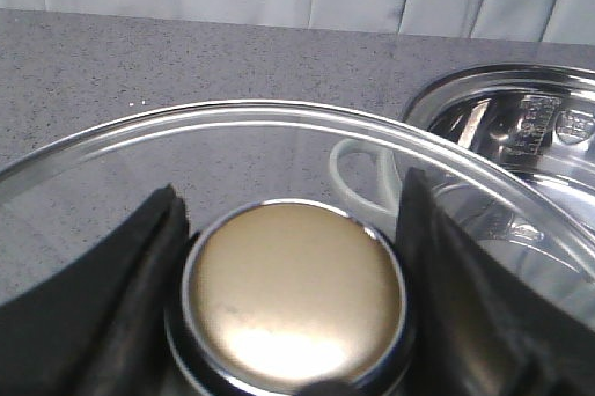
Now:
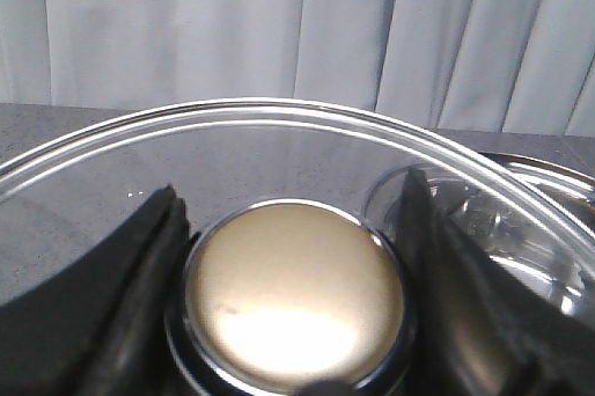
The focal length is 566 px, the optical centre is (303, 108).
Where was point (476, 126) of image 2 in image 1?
[514, 35]
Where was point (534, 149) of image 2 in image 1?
[578, 61]
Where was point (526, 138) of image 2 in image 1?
[568, 48]
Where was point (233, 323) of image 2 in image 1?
moved
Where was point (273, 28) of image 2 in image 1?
out of view
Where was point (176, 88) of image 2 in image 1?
out of view
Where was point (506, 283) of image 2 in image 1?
on the gripper
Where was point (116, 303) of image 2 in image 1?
on the gripper
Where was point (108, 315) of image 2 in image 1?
on the gripper
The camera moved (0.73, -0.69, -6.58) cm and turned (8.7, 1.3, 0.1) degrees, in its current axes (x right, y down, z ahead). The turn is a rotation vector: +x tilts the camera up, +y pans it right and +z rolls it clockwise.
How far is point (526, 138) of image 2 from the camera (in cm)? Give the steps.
In image 1: (568, 48)
Lens distortion: small
Corrected for the turn = (568, 48) rotated by (-8.7, -1.3, -0.1) degrees = (551, 134)
Parallax in x = 551 - 526 = 25 px
Pixels from centre = 551 - 303 = 248 px
Depth = (focal length * move right - pixels from centre * move ahead) / parallax = (566 * 0.73 - 248 * (-6.58)) / 25 = (413.18 - (-1631.84)) / 25 = 2045.02 / 25 = 81.8 cm
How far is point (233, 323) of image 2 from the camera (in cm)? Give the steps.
In image 1: it moved, so can't triangulate
Depth ~ 9.1 cm
